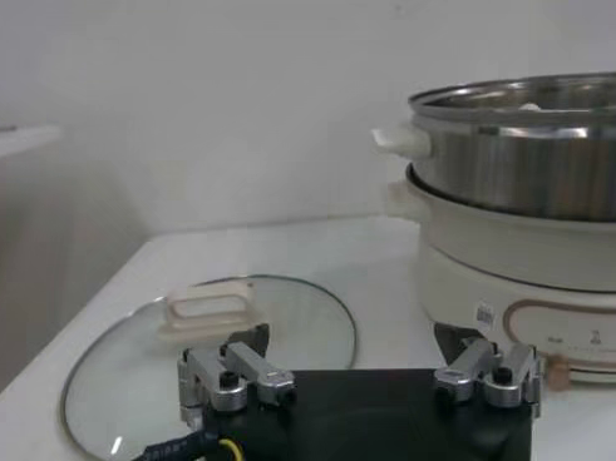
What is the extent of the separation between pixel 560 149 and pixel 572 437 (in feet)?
0.674

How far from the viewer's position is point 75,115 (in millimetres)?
669

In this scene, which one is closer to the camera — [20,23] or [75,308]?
[20,23]

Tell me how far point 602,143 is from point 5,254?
894 millimetres

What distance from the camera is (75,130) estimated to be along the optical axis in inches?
26.70

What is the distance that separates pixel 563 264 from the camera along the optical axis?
0.284 metres

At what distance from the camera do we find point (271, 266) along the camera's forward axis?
58.8cm

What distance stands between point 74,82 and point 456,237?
619mm

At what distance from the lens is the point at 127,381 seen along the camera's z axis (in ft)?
1.300

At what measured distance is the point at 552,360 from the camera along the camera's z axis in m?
0.308

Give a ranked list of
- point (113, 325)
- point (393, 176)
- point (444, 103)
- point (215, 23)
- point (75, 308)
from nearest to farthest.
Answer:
point (444, 103) < point (113, 325) < point (215, 23) < point (393, 176) < point (75, 308)

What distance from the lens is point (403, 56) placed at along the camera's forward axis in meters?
0.623

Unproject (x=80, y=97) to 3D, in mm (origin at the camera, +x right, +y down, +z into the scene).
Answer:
(-352, -207, 658)

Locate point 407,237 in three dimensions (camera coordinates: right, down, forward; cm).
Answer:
(15.3, 1.1, 62.7)

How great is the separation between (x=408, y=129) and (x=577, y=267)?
175mm

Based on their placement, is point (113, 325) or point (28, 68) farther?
point (28, 68)

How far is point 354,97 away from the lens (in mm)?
648

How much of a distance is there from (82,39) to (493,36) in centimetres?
61.6

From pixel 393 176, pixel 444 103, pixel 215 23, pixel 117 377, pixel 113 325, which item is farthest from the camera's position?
pixel 393 176

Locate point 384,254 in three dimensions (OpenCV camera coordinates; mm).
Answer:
(110, 35, 582)

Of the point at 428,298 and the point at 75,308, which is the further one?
the point at 75,308

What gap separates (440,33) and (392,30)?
7.4 centimetres

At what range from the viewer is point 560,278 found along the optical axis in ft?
0.949
